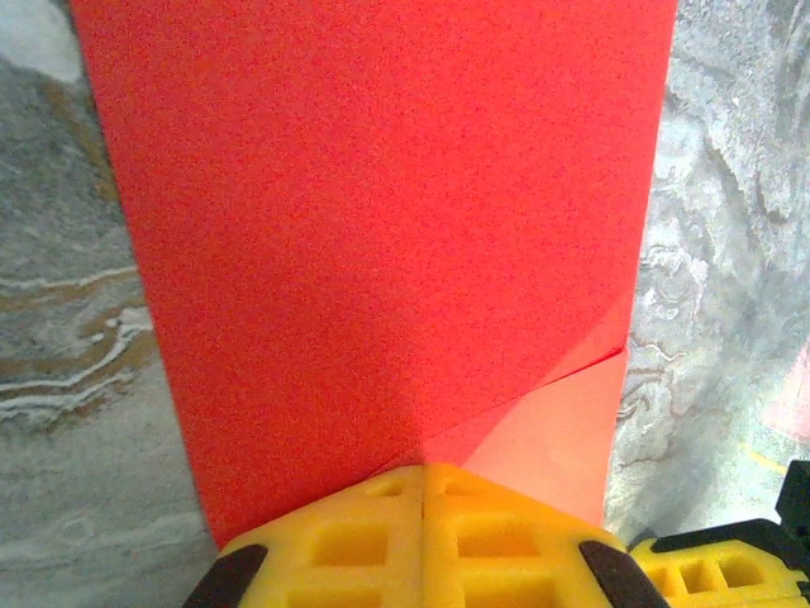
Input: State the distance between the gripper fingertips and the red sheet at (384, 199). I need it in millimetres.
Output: approx. 54 millimetres
